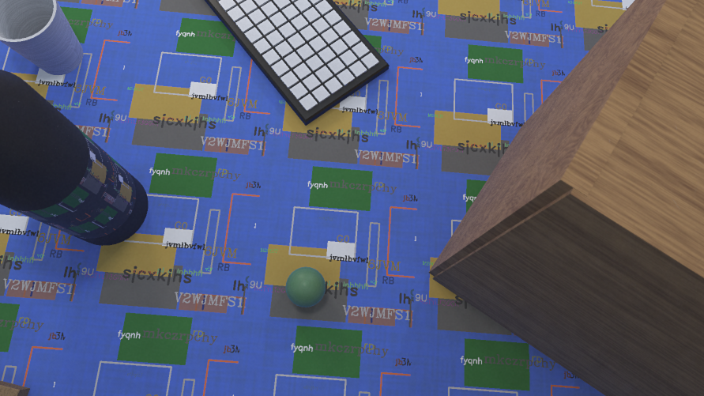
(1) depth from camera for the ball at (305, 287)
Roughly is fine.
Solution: 0.53 m.
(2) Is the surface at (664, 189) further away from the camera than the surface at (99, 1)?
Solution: No.
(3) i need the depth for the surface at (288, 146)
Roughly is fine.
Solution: 0.62 m.
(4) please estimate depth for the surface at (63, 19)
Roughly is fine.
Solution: 0.57 m.
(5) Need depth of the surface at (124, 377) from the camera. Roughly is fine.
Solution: 0.54 m.
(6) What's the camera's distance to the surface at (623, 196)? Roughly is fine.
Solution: 0.26 m.
